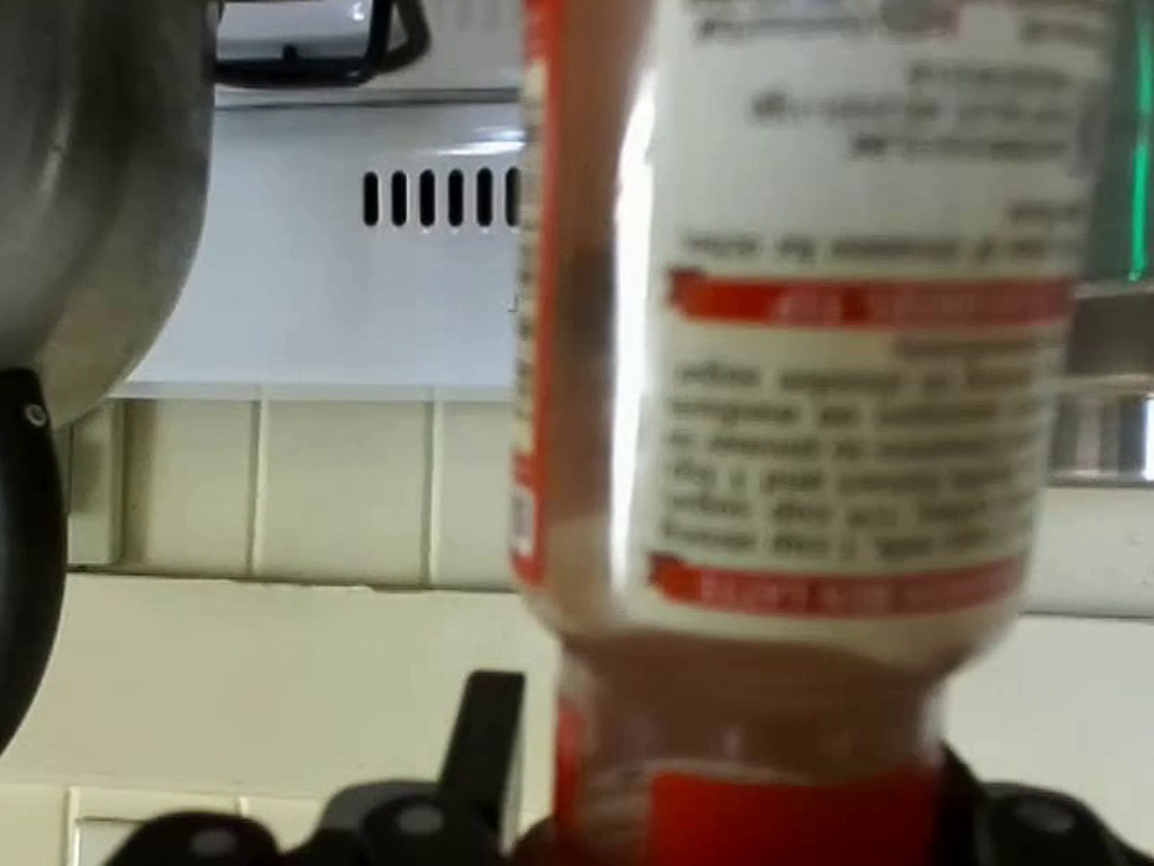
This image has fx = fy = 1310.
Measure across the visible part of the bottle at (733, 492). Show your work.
Real size ≈ 4.2 cm
Endpoints: (512, 486), (1034, 501)
Size in pixels = sqrt((1034 - 512)^2 + (501 - 486)^2) = 522 px
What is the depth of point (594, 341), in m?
0.104
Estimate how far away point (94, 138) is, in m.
0.304
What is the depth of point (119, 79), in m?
0.306
